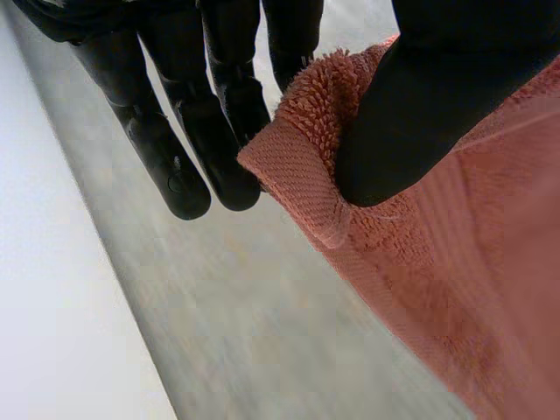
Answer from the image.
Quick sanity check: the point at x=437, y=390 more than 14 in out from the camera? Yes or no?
Yes.
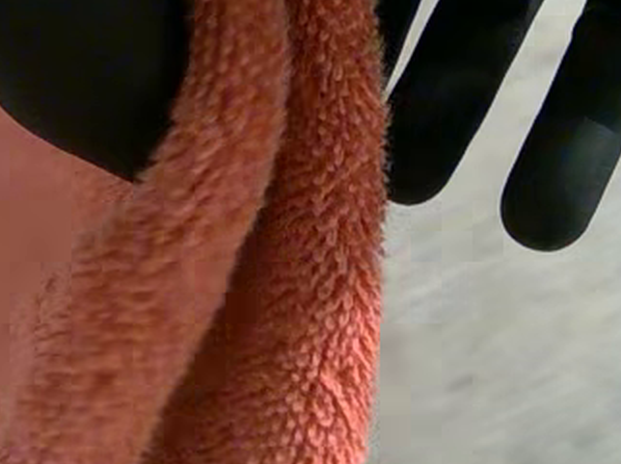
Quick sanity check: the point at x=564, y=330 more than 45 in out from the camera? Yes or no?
No.
